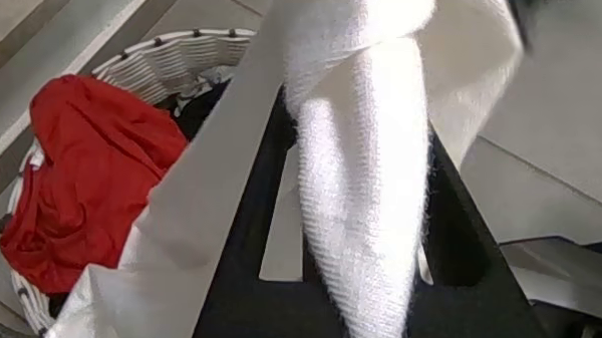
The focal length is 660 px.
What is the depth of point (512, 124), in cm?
107.8
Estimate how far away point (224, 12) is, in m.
1.114
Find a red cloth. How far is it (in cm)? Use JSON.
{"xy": [88, 178], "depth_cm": 60.1}
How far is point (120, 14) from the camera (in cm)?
100.3
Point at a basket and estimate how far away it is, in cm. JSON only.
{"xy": [164, 57], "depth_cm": 72.5}
